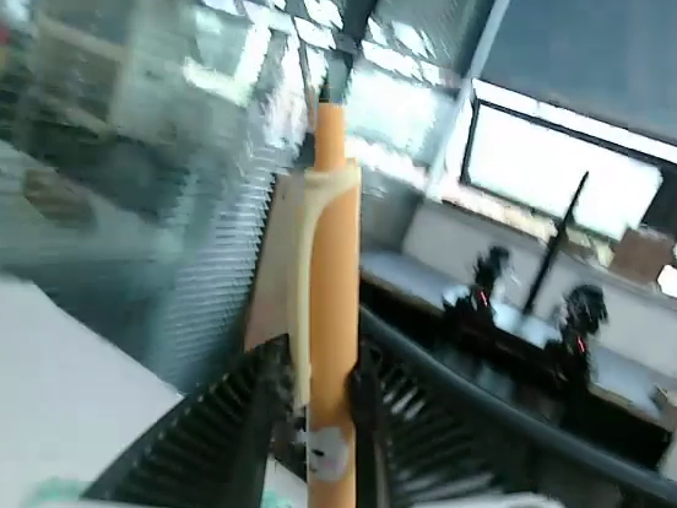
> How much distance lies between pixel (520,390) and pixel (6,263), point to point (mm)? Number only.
1153
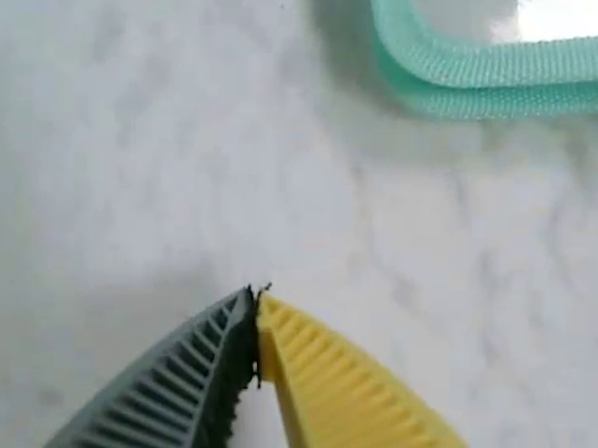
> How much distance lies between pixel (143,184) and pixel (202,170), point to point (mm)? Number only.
17
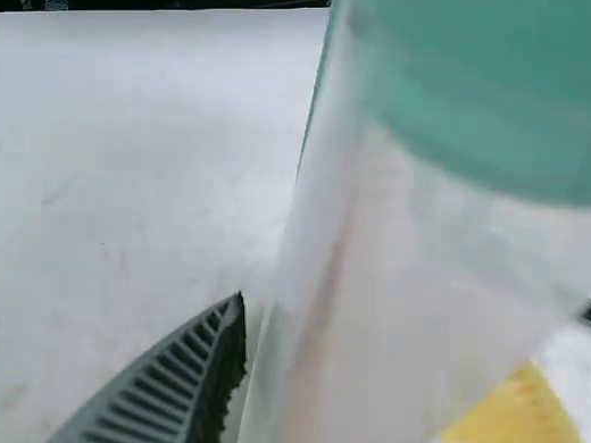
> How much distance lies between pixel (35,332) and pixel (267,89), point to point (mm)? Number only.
226
